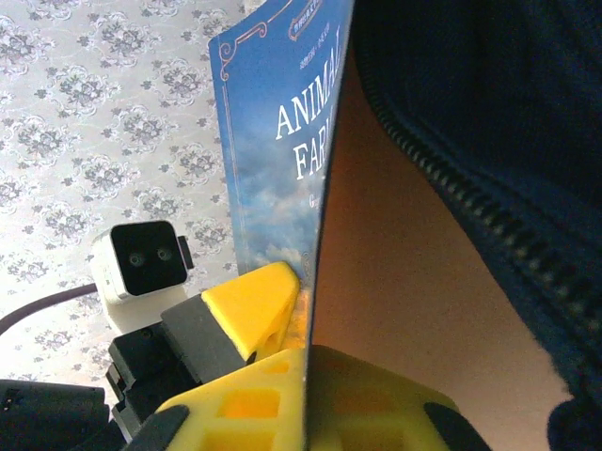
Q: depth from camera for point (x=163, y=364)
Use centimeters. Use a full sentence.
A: Point (x=163, y=364) appears at a camera distance of 16.3 centimetres.
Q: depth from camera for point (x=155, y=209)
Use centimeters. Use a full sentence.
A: Point (x=155, y=209) appears at a camera distance of 55.0 centimetres.
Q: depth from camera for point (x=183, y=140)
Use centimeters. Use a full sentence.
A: Point (x=183, y=140) appears at a camera distance of 53.8 centimetres.
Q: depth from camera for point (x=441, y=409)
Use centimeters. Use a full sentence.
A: Point (x=441, y=409) appears at a camera distance of 6.2 centimetres.
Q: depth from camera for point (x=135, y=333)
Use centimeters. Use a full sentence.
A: Point (x=135, y=333) appears at a camera distance of 16.8 centimetres.
